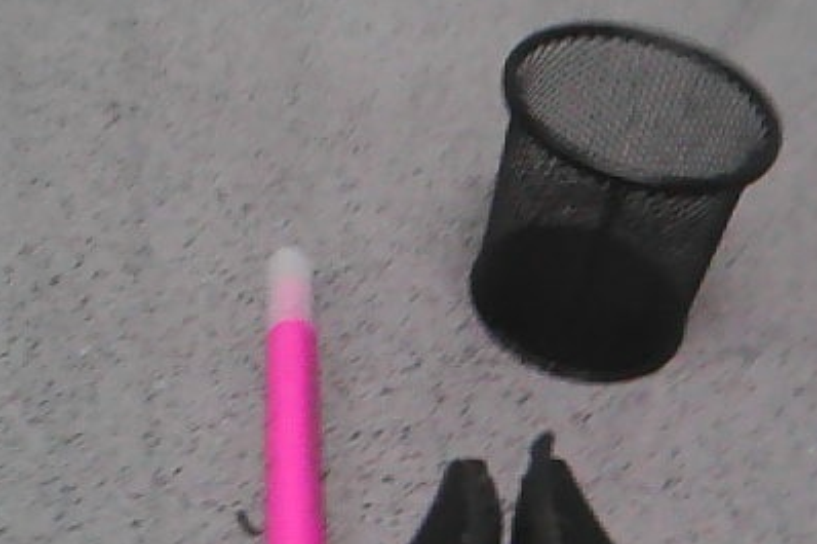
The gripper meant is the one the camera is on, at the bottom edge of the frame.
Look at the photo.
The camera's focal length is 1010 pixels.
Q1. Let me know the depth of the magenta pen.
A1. 29.6 cm

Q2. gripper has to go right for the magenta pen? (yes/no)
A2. No

